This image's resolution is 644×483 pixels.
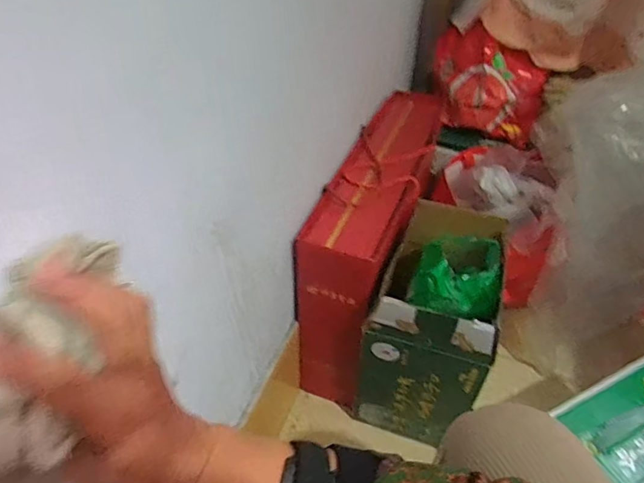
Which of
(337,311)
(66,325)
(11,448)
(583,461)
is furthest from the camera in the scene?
(337,311)

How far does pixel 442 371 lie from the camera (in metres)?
0.666

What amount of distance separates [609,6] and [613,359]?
69.0 cm

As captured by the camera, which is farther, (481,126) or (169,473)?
(481,126)

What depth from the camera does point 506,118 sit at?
1.025 metres

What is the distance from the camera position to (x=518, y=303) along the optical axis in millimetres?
899

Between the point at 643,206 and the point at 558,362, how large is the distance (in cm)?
33.0

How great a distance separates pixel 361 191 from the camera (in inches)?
28.59

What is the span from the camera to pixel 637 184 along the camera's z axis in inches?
30.08

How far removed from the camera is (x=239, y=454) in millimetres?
299

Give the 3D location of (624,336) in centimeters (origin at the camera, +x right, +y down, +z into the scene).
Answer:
(57.7, 18.1, 90.3)

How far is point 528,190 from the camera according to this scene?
86.8 centimetres

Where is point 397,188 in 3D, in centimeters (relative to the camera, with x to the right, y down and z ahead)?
(11.4, -8.0, 72.0)

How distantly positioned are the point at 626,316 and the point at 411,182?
488 mm

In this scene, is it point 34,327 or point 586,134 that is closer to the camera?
point 34,327

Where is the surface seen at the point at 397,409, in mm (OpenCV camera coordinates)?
(120, 267, 759)

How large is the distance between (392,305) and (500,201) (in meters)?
0.391

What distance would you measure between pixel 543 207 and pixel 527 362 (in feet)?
1.067

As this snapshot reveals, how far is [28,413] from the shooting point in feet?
0.750

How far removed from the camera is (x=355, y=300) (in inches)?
25.89

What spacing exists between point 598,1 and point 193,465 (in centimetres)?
97.6

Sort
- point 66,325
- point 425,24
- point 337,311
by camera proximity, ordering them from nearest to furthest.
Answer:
1. point 66,325
2. point 337,311
3. point 425,24
